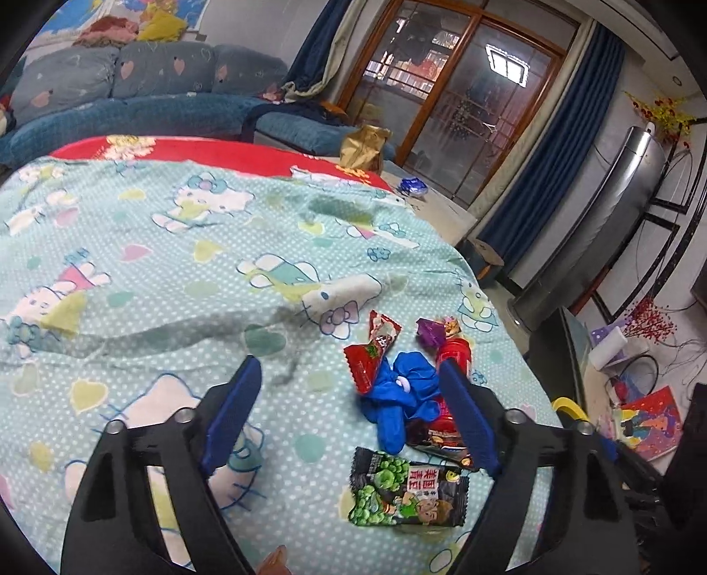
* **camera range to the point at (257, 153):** 45.5 cm
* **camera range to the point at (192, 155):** 36.7 cm
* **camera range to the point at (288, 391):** 16.7 cm
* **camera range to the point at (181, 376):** 13.2 cm
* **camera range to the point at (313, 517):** 10.9 cm
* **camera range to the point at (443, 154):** 212.0 cm
